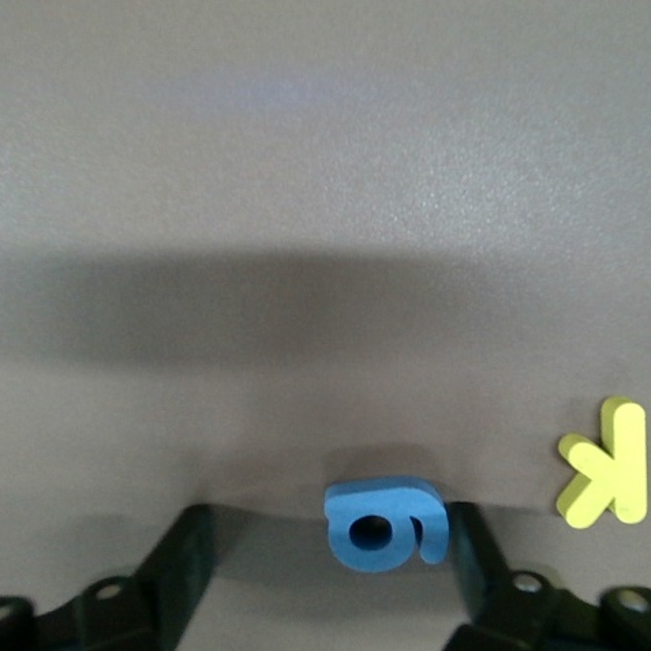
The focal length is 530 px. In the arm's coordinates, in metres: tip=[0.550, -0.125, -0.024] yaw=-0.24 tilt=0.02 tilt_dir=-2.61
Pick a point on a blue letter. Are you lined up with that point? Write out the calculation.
Blue letter: pixel (385, 522)
Going straight down, the gripper lands at: (332, 521)
Error right in the image ≈ 0.016 m
Error up in the image ≈ 0.010 m
Image right, in the arm's axes = (cos(yaw), sin(yaw)) = (cos(-0.24), sin(-0.24)) = (0.971, -0.238)
Image up, in the arm's axes = (-sin(yaw), cos(yaw)) = (0.238, 0.971)
Move = error right × image right + error up × image up = 0.016 × (0.971, -0.238) + 0.010 × (0.238, 0.971) = (0.018, 0.006) m
New position = tip + move = (0.550, -0.125) + (0.018, 0.006) = (0.568, -0.119) m
Distance to move = √(0.018² + 0.006²) = 0.019 m
Lined up (within 0.02 m)? 0.019 < 0.02, so yes
